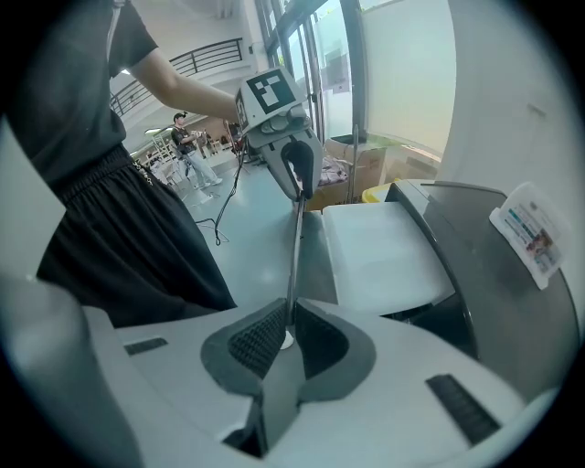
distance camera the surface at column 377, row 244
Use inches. About 6.3 inches
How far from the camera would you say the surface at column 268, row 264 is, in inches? About 43.4 inches
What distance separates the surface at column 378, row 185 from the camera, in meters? About 1.045 meters
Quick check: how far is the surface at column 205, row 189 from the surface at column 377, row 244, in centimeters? About 304.6 centimeters
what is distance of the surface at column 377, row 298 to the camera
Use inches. About 5.0 inches
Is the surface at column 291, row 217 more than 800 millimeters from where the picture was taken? Yes
